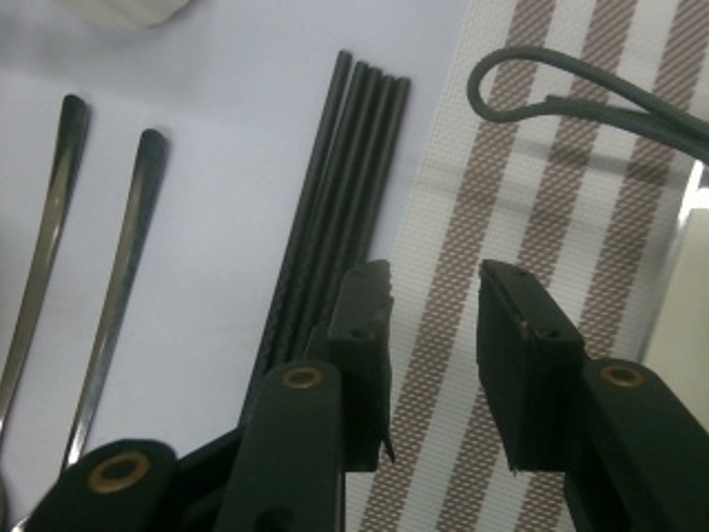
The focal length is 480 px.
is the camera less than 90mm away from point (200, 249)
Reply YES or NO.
NO
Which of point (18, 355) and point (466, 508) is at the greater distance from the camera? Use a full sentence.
Of point (18, 355) and point (466, 508), the one with the larger depth is point (18, 355).
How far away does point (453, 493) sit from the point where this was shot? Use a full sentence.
Point (453, 493) lies at roughly 146mm from the camera.
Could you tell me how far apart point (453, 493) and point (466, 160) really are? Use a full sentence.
distance from point (453, 493) to point (466, 160) is roughly 102mm
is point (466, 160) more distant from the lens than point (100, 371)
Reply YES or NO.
NO
